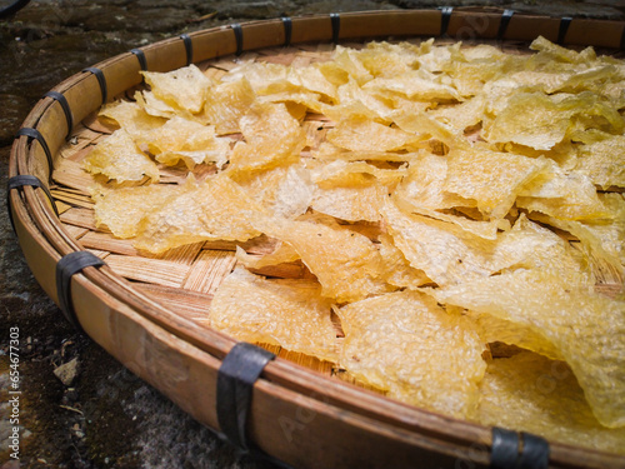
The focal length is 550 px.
Input: What's the z-distance of the black cable tie on rim at (239, 389) from the camera?
Output: 22.6 centimetres.
Input: What's the z-distance of the bamboo strip at (149, 269) from the camera?
Output: 33.4 centimetres.
Input: Measure the width of the black cable tie on rim at (239, 389) from the image.
Output: 1.4 centimetres.
Input: Estimate the true distance between the bamboo strip at (149, 269) and the black cable tie on rim at (239, 389).
Output: 13.5 centimetres.
